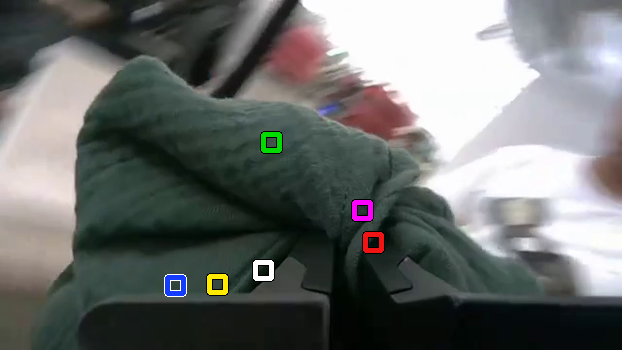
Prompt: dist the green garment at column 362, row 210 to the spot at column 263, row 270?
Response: About 1.2 inches.

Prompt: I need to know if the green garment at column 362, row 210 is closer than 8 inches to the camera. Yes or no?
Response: Yes.

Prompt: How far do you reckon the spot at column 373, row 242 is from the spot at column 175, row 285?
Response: About 2.1 inches.

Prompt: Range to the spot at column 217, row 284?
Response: About 3.2 inches.

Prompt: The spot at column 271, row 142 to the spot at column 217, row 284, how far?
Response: About 1.6 inches.

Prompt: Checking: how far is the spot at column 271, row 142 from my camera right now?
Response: About 3.6 inches.

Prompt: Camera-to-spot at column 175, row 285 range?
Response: About 3.2 inches.

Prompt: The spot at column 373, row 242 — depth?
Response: About 3.2 inches.

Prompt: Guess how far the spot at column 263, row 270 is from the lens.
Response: About 3.3 inches.

